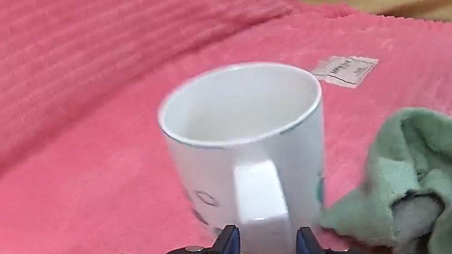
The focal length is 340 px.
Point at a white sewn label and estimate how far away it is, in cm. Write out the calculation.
Location: (347, 72)
Edges: (315, 67), (368, 73)
Size in the image = sqrt((368 - 315)^2 + (73 - 67)^2) = 53 px
True size: about 9.5 cm
Distance from the camera = focal length * true size / size in the image = 340 * 9.5 / 53 = 60.9 cm
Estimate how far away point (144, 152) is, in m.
0.442
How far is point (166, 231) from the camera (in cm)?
32.3
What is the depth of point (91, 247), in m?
0.315
